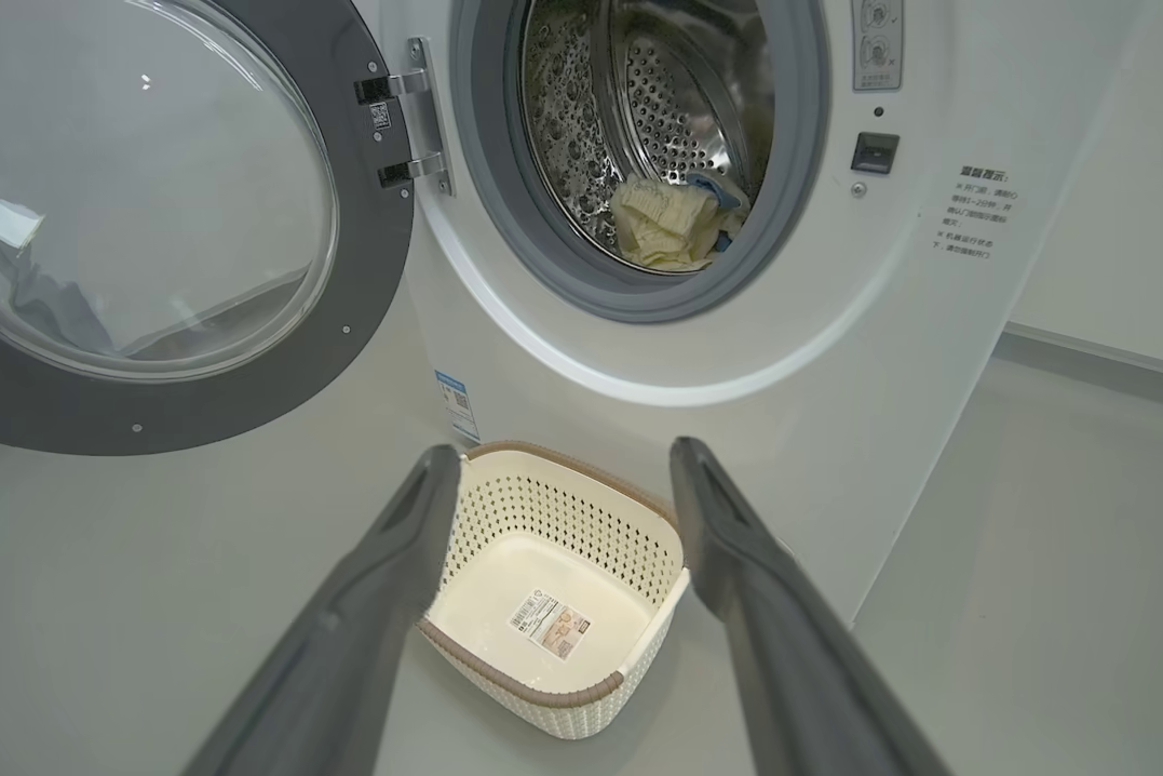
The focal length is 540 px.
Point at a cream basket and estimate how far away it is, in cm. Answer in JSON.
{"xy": [565, 574], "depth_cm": 63.1}
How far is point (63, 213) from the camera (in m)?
0.354
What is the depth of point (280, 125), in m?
0.419
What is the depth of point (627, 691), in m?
0.425
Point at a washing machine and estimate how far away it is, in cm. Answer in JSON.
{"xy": [181, 169], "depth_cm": 38.8}
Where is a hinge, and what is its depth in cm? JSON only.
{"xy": [411, 84], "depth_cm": 47.9}
